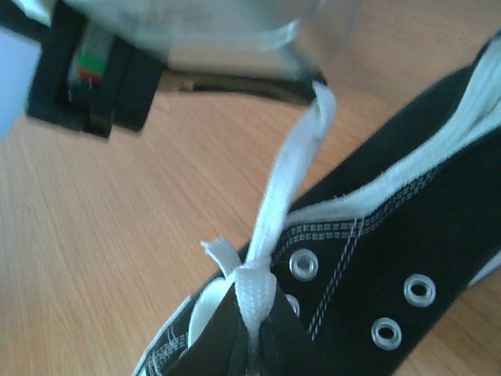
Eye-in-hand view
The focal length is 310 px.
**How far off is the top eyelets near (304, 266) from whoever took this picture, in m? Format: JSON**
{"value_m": 0.109}

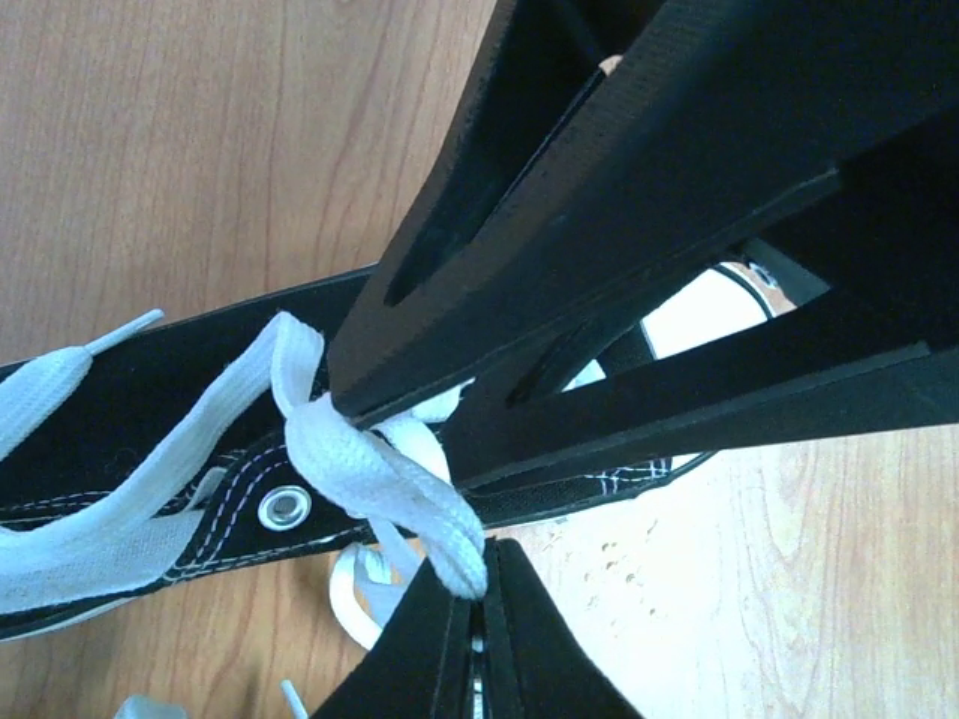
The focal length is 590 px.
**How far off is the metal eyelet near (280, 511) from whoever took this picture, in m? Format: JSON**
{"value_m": 0.128}

